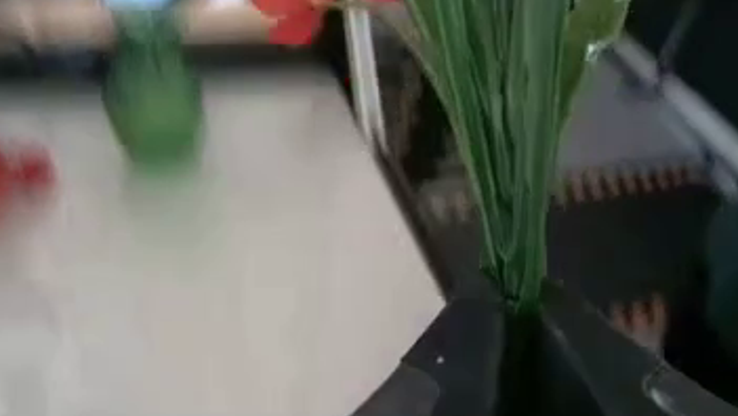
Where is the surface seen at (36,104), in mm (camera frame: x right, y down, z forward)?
(-282, -90, 619)

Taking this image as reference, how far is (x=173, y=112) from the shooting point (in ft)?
1.811

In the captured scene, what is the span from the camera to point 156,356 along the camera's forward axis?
1.513ft

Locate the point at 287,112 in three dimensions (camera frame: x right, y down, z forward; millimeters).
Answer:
(-75, -91, 660)

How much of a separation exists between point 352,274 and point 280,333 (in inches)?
2.97

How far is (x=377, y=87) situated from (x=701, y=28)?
201.2 cm

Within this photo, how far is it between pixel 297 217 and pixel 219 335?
0.125m

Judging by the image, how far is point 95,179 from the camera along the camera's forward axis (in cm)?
56.5

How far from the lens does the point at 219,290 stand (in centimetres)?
50.4

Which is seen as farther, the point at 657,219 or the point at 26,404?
the point at 657,219

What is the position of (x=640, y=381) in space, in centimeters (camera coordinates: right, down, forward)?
(2.8, 1.8, 6.8)

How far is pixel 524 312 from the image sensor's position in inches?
3.58

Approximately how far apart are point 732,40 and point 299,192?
6.767 ft

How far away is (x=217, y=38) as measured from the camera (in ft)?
2.220

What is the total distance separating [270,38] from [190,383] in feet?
1.203

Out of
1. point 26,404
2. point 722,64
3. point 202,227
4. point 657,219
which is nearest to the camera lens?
point 26,404

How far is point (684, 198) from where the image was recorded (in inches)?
77.27

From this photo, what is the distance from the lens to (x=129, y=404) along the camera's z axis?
43.5cm

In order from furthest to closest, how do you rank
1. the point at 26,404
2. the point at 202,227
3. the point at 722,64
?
the point at 722,64 > the point at 202,227 > the point at 26,404

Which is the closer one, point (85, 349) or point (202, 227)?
point (85, 349)

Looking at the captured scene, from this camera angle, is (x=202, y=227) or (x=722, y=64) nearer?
(x=202, y=227)

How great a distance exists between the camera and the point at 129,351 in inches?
18.11

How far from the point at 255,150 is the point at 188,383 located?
23.2 centimetres
